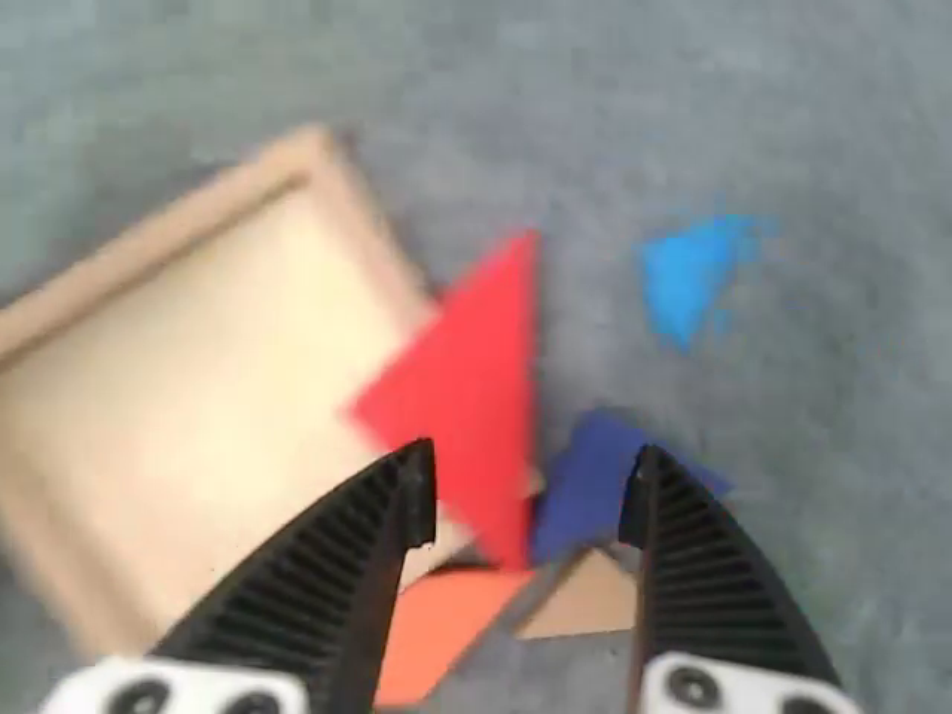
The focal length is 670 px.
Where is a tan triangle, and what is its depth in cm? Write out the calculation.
Position in the image: (597, 595)
Edges: (572, 566), (578, 634)
Apparent span = √((578 - 572)² + (634 - 566)²) = 68 px
Actual span ≈ 2.0 cm
Distance = focal length × actual span / apparent span = 670 × 2.0 / 68 = 19.7 cm
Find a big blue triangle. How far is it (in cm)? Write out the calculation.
Position in the image: (580, 506)
Edges: (554, 558), (621, 416)
Apparent span = √((621 - 554)² + (558 - 416)²) = 157 px
Actual span ≈ 4.5 cm
Distance = focal length × actual span / apparent span = 670 × 4.5 / 157 = 19.2 cm
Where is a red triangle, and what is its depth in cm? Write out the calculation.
Position in the image: (454, 387)
Edges: (362, 395), (530, 400)
Apparent span = √((530 - 362)² + (400 - 395)²) = 168 px
Actual span ≈ 4.7 cm
Distance = focal length × actual span / apparent span = 670 × 4.7 / 168 = 18.7 cm
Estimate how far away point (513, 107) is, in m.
0.198
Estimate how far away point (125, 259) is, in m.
0.186
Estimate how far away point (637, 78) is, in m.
0.203
